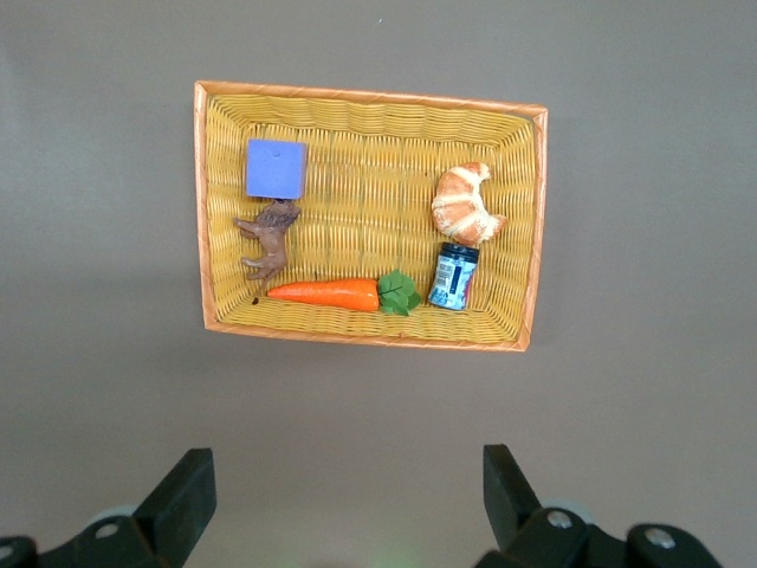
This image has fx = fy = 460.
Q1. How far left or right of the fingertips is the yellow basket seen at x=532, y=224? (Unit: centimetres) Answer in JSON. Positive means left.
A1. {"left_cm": -19.0}

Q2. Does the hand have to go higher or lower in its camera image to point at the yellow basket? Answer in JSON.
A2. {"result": "up"}

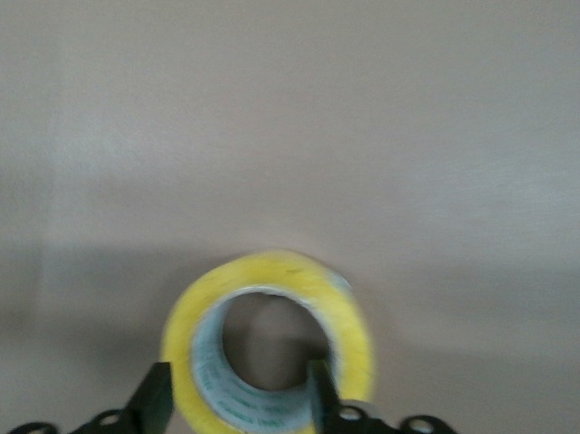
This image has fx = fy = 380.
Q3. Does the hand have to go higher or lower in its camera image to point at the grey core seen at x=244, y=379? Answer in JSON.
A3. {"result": "down"}

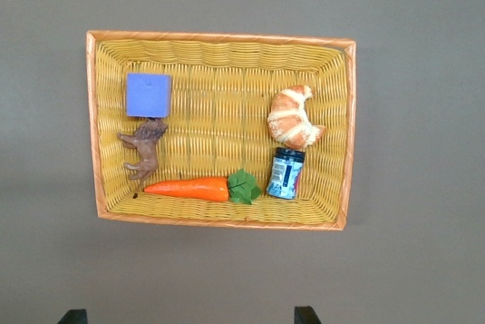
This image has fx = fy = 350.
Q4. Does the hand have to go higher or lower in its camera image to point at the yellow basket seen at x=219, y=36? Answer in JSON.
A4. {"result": "up"}

